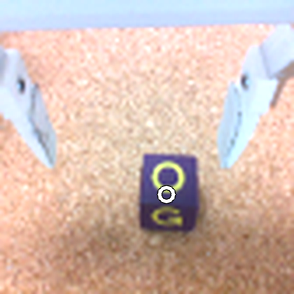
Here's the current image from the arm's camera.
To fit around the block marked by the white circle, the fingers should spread 3.3 cm.
